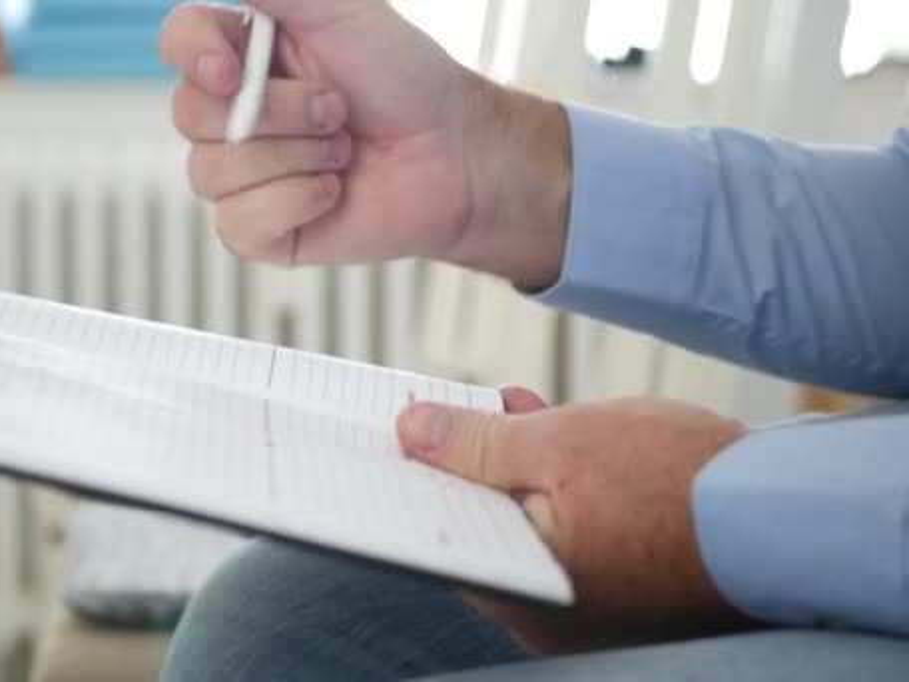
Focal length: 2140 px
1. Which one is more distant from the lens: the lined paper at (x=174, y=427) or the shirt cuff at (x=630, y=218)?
My answer is the shirt cuff.
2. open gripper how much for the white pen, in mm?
Best guess: 8 millimetres.
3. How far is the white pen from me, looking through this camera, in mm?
Close to 727 millimetres.
